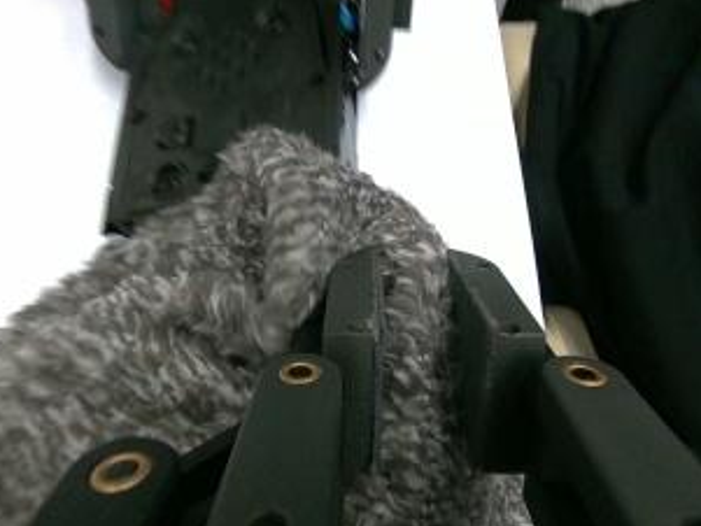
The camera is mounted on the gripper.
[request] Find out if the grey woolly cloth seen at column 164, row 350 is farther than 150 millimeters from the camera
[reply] No
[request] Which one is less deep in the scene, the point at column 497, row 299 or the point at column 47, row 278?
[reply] point at column 497, row 299
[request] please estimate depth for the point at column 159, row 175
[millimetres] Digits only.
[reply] 130
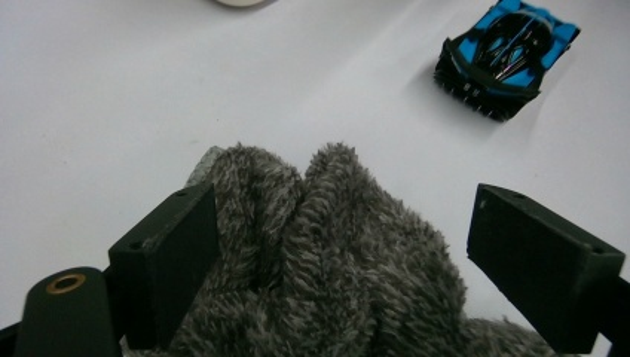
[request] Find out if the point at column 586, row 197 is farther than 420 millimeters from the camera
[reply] No
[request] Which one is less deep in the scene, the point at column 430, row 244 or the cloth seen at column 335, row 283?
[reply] cloth seen at column 335, row 283
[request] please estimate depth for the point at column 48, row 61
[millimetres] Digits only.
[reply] 223
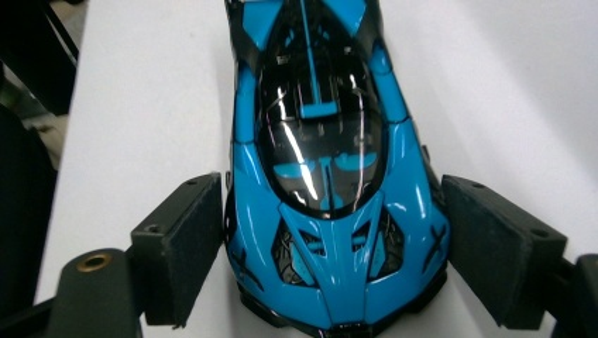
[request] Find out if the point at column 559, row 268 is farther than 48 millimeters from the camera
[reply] Yes
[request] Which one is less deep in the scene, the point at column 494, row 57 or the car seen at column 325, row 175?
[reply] car seen at column 325, row 175
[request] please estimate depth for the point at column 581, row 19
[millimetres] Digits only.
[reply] 153
